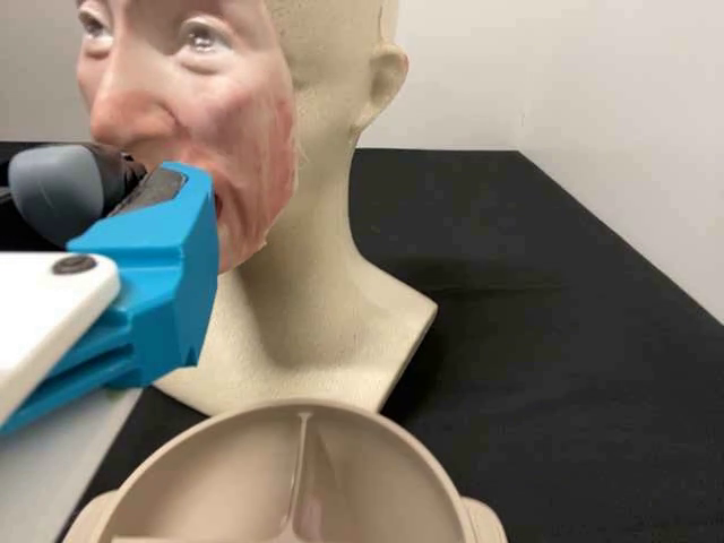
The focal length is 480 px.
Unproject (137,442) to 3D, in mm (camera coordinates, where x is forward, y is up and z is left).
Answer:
(329, -119, 155)

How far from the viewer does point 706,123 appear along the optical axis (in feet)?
1.578

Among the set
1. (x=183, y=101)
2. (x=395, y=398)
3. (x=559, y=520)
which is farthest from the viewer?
(x=395, y=398)

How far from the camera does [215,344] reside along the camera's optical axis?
1.111ft

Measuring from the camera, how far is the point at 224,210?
253 mm

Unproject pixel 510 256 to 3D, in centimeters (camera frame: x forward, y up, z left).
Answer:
(56.2, 1.0, -16.3)

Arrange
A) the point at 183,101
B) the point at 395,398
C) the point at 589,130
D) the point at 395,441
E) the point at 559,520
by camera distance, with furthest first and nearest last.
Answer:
the point at 589,130, the point at 395,398, the point at 559,520, the point at 395,441, the point at 183,101

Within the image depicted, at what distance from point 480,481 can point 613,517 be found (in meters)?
0.080

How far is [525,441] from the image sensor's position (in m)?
0.344

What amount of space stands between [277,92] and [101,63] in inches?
3.15

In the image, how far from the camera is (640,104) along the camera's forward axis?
57.0cm

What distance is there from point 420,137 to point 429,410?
2.051 ft

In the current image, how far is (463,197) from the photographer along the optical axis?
70.3 cm

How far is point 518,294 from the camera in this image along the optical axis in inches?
19.54

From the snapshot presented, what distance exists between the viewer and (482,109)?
0.857 m

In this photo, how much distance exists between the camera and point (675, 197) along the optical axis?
520 mm

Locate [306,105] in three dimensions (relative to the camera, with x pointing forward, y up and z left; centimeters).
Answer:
(25.7, 8.4, 3.4)

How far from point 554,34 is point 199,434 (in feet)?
2.527

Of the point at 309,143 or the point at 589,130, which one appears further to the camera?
the point at 589,130

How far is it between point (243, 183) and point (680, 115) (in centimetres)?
48.4

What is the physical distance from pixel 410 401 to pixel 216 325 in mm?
154

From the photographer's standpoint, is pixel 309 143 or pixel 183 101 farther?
pixel 309 143

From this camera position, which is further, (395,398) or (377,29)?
(395,398)
